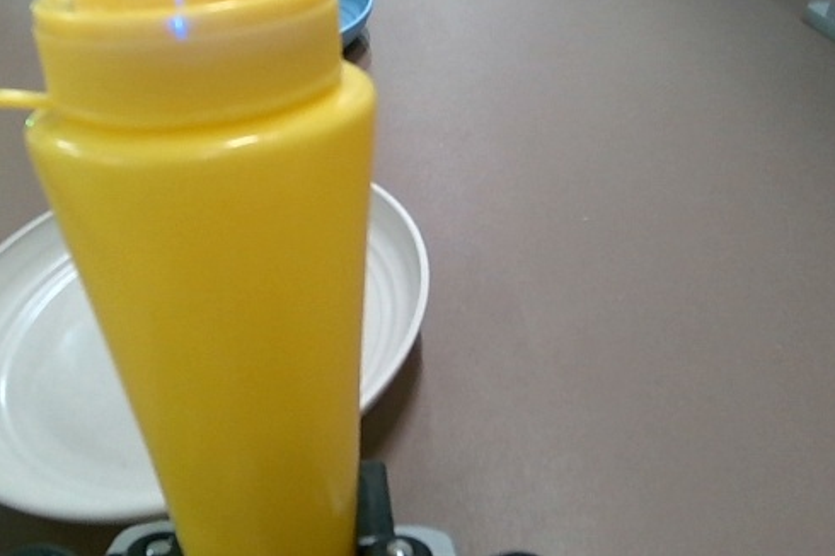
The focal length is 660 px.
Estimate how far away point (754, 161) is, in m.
0.33
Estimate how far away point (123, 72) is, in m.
0.07
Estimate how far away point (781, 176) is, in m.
0.32
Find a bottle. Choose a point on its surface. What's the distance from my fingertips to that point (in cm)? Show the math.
Where the fingertips would meet: pixel (299, 500), depth: about 16.4 cm
Bottle: pixel (200, 142), depth: about 7.5 cm
Ahead = object depth - fingertip depth = 7.5 - 16.4 = -8.9 cm
Right of the fingertips: about -0.5 cm
Down from the fingertips: about -7.3 cm
Total distance = sqrt(ahead^2 + right^2 + down^2) = sqrt((-8.9)^2 + (-0.5)^2 + (-7.3)^2) = 11.5 cm
